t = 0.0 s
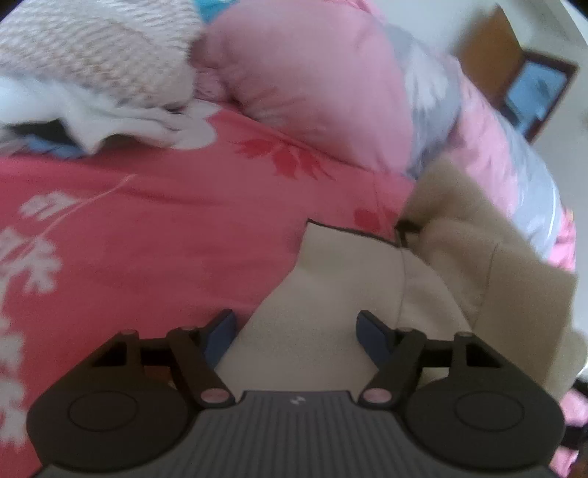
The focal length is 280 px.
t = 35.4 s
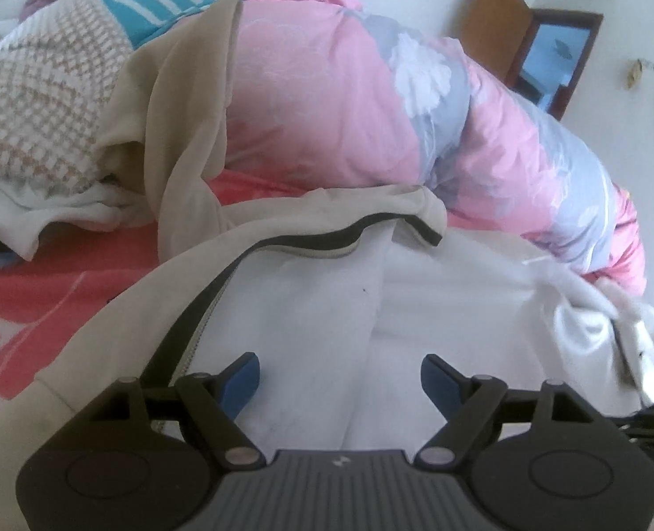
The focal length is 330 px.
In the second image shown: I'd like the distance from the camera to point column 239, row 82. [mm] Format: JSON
{"result_mm": 301}
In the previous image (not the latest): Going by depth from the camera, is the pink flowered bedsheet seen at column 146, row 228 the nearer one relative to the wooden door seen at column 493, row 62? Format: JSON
{"result": true}
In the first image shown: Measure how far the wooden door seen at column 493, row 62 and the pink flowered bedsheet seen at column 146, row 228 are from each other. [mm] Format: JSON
{"result_mm": 2726}
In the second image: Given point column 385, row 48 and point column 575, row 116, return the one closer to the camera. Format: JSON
{"result": "point column 385, row 48"}
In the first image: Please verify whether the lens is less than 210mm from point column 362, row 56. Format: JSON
{"result": false}
